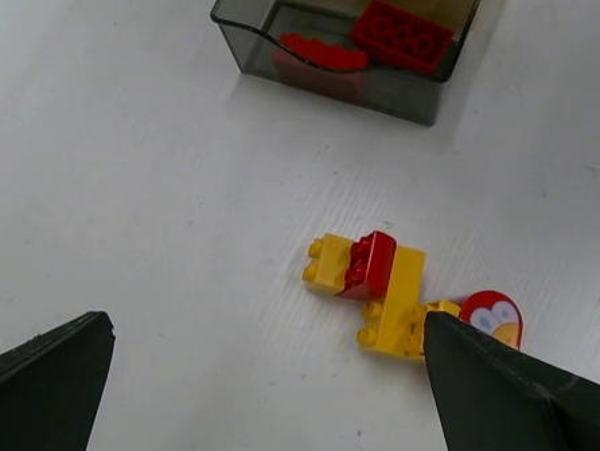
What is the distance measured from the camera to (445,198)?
0.357m

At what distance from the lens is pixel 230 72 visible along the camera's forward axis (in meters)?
0.410

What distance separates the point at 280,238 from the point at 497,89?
0.600 feet

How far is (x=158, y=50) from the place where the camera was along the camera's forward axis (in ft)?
1.398

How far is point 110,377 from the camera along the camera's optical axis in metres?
0.348

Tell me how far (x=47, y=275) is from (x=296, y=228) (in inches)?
7.35

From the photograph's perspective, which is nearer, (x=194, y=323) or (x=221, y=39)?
(x=194, y=323)

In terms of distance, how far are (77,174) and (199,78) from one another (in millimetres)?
119

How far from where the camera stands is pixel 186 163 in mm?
391

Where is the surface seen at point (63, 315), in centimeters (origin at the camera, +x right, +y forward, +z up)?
(-16.9, 36.7, -6.4)

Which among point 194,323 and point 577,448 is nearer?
point 577,448

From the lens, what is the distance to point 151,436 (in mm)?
332

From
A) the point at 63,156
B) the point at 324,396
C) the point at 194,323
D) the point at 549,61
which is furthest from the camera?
the point at 63,156

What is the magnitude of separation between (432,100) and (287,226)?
124 mm

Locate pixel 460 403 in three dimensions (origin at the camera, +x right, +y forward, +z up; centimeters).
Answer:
(3.6, 11.7, -4.0)

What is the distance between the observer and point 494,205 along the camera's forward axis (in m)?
0.351

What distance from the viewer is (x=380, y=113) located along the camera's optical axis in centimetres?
38.3

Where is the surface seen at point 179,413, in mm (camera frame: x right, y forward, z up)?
(-79, 335, -124)

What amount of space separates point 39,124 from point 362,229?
27.1 centimetres

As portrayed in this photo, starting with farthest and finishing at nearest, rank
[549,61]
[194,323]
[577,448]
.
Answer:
1. [549,61]
2. [194,323]
3. [577,448]

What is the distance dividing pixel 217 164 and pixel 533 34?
0.797 feet

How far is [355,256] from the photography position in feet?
1.021
